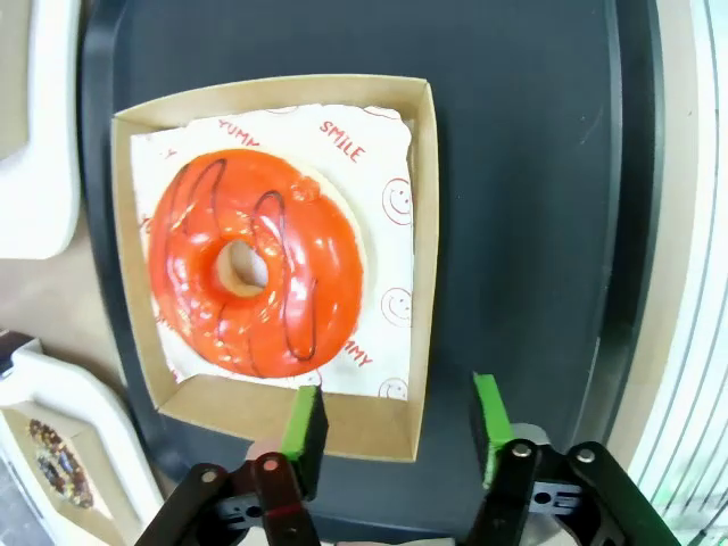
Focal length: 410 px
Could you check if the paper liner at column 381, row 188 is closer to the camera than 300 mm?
yes
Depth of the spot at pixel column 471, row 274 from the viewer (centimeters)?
16.2 cm, roughly.
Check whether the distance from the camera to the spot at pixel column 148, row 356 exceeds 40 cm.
no
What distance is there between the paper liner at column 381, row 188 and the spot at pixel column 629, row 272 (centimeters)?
About 10.6 cm.
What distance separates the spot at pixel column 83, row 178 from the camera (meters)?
Approximately 0.185 m.
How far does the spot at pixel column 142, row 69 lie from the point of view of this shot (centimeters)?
Roughly 16.6 cm.
